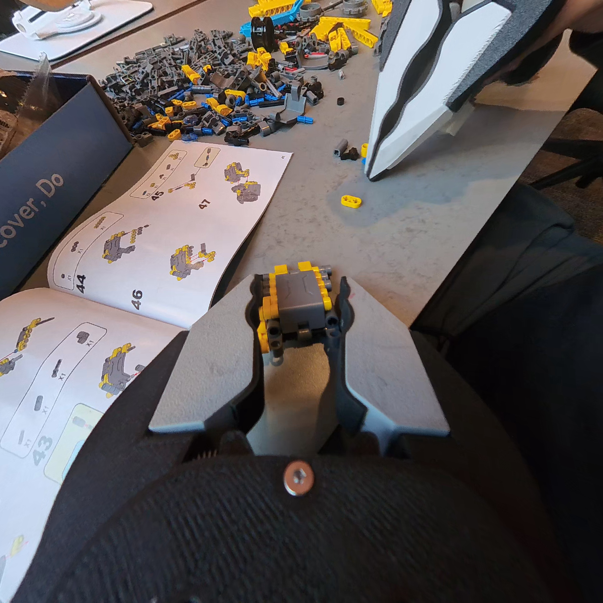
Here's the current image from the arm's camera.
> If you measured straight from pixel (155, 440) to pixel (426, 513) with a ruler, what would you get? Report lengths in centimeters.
5.9
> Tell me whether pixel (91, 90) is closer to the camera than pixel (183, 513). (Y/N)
N
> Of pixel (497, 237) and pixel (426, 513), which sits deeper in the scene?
pixel (497, 237)
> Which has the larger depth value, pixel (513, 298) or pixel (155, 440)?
pixel (513, 298)
